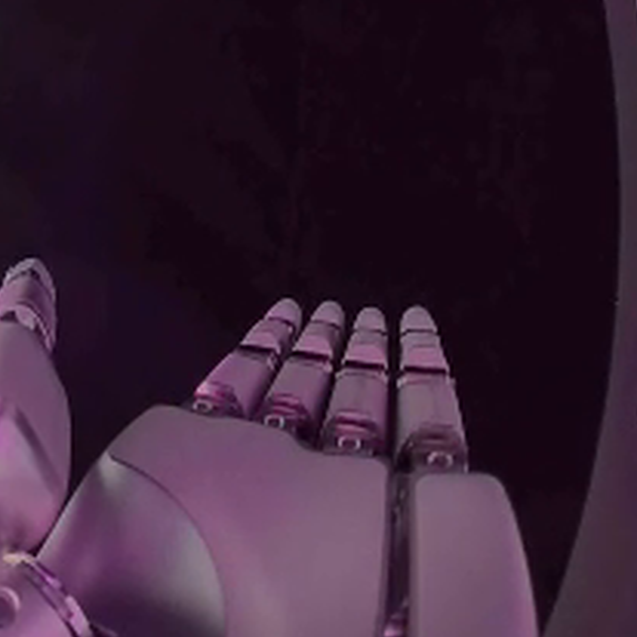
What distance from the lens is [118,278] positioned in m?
0.618

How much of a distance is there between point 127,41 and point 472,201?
1.982ft

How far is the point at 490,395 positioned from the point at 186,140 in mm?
528

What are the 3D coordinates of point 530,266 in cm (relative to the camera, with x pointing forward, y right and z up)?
(54.2, 28.4, 3.9)

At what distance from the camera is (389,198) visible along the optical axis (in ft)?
1.846

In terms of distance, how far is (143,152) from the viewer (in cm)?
60.7

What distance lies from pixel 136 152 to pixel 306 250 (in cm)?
31.0

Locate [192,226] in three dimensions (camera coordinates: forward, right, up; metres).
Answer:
(0.599, -0.187, 0.109)

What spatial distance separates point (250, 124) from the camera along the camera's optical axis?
582mm

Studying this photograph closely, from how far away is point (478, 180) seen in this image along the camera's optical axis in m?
0.547

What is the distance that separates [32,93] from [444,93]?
2.517 ft

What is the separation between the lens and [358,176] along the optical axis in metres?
0.566

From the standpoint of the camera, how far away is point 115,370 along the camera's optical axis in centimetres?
62.4

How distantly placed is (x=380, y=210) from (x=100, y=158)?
1.537 feet

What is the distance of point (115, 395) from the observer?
0.624 meters

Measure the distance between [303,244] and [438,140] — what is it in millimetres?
218

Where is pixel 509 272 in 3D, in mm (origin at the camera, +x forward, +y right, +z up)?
(546, 254, 35)

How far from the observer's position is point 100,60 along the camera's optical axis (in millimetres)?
613
